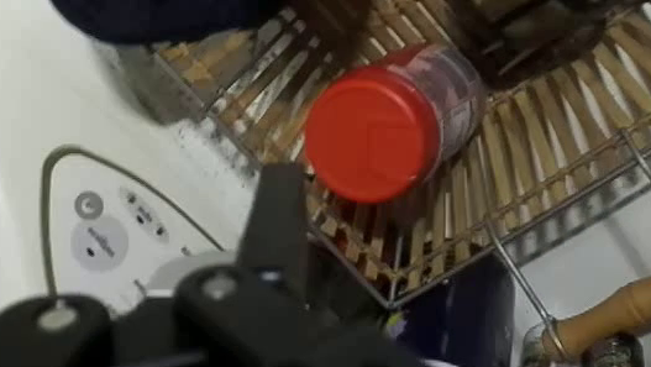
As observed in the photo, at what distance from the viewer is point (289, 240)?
13.3cm

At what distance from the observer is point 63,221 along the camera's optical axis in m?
0.584

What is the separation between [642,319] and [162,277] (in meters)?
0.307

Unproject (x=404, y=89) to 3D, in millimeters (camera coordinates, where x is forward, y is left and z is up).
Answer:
(444, -39, 47)

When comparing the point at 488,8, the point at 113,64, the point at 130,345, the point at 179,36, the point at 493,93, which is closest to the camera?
the point at 130,345

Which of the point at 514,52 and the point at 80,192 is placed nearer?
the point at 514,52

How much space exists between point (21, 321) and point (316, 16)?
47.7 cm

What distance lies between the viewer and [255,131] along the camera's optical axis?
0.525m

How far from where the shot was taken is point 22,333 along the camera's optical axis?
10.9 centimetres

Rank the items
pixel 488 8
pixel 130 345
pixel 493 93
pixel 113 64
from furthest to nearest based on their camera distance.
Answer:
pixel 113 64
pixel 493 93
pixel 488 8
pixel 130 345

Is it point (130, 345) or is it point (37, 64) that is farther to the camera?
point (37, 64)

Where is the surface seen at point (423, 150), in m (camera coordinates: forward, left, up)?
(0.444, -0.048, 0.017)

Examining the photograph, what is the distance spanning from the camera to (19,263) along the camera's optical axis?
0.565 m

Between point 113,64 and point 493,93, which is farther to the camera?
point 113,64

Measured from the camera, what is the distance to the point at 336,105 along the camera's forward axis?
455 mm

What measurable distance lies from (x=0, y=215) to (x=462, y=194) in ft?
0.917

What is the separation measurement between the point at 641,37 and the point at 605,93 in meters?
0.044

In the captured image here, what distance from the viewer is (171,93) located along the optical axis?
0.636m

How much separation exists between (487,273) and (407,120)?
0.190 meters

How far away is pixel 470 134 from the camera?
53.0cm

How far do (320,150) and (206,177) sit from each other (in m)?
0.205

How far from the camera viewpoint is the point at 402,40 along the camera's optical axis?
56.5cm

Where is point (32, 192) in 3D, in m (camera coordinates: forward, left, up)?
(0.578, 0.180, -0.004)
